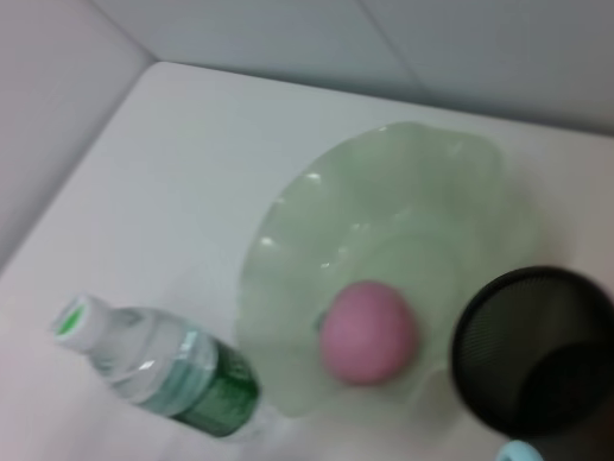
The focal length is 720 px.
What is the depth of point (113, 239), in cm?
73.7
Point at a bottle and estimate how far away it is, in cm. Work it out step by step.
Location: (165, 373)
Edges: (138, 406), (175, 314)
Span in pixels = sqrt((175 - 138)^2 + (406 - 314)^2) = 99 px
True span ≈ 6.0 cm
Distance = focal length * true span / span in pixels = 720 * 6.0 / 99 = 43.6 cm
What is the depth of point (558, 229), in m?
0.472
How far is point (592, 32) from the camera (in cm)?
42.0
